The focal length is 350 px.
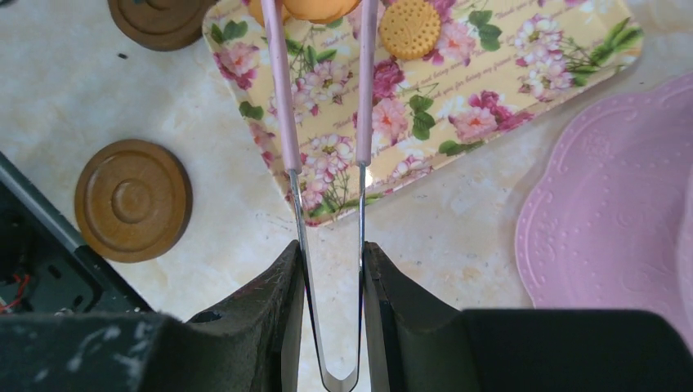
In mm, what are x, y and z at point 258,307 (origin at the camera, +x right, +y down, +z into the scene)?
(-20, 25, 79)

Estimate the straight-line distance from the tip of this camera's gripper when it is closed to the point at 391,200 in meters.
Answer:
0.148

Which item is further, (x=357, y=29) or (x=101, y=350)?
(x=357, y=29)

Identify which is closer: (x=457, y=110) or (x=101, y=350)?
(x=101, y=350)

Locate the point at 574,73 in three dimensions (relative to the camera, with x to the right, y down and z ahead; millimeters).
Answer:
(178, -97, 273)

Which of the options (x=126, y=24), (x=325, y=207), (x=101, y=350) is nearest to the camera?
(x=101, y=350)

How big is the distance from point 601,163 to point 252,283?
28.2 centimetres

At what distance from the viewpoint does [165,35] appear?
12.28 inches

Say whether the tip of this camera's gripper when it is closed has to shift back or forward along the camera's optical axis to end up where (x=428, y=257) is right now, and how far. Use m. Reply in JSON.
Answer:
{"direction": "forward", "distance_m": 0.136}

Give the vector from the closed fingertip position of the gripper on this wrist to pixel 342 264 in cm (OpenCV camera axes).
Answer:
(0.1, 3.4, 14.5)

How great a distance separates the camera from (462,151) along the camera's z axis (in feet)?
0.884

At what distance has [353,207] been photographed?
0.915 ft

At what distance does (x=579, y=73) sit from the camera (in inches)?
10.74

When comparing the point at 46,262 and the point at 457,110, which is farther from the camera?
the point at 46,262

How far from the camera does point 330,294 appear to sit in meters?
0.294

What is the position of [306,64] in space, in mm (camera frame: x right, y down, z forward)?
(-35, -114, 300)

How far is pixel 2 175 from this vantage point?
1.097 ft

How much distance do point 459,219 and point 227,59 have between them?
0.240m

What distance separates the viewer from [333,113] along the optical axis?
295 millimetres

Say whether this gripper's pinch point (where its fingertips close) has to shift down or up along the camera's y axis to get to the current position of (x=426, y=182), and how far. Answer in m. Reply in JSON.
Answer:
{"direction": "up", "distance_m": 0.033}

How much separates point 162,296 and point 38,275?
116 mm

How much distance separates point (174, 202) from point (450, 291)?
244 millimetres

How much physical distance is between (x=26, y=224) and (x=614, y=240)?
49.8cm

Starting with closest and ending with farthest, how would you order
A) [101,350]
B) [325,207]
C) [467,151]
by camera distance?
1. [101,350]
2. [467,151]
3. [325,207]

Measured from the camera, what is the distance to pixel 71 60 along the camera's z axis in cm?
33.4

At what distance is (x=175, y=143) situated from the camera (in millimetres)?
317

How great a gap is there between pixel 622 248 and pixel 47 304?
482 mm
